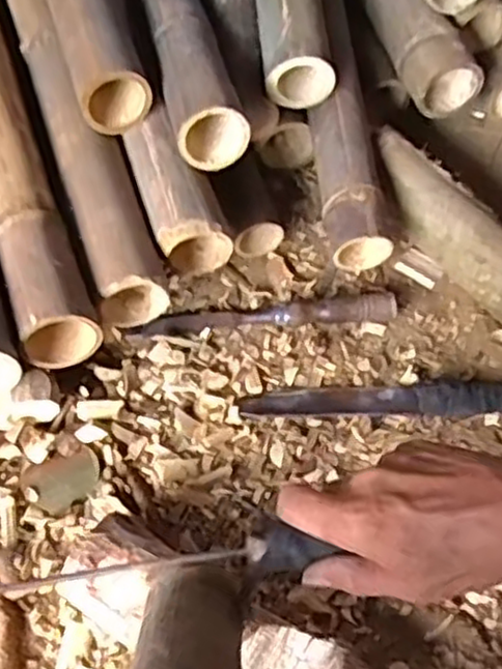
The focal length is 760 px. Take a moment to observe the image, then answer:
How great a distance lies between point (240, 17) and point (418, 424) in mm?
412

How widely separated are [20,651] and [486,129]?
683 mm

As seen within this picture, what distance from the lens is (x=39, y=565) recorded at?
21.94 inches

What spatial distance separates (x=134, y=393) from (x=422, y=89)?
397mm

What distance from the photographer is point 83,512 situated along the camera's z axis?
0.586 meters

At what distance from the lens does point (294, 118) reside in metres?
0.733

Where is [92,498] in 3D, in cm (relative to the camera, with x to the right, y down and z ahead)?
(-12.5, 13.1, 58.5)

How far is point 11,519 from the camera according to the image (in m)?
0.568

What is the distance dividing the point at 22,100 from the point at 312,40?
0.260 meters

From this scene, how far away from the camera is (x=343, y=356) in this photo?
67.3cm

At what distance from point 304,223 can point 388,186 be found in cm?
9.2

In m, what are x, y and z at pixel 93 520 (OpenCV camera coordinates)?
(-0.123, 0.147, 0.581)

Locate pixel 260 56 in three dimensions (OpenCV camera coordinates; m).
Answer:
(0.008, -0.249, 0.700)

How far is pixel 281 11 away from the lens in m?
0.678

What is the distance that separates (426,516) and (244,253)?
1.209 feet

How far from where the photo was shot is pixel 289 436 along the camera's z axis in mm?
627

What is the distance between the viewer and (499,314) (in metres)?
0.676

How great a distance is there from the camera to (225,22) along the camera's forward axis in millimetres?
724
